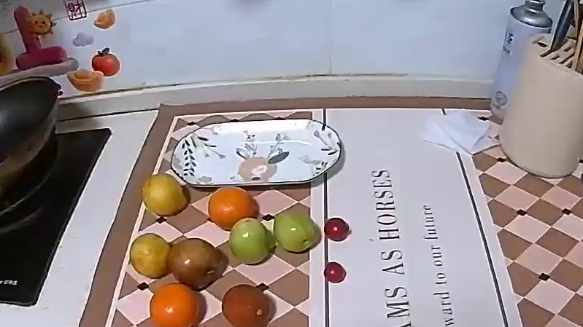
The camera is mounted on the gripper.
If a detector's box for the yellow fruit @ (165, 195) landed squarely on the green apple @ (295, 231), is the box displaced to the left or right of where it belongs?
right
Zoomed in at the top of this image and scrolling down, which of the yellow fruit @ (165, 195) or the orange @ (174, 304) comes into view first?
the yellow fruit
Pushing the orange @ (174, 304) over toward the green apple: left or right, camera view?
right
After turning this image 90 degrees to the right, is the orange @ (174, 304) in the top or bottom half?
top
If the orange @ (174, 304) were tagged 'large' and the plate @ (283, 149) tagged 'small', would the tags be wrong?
yes
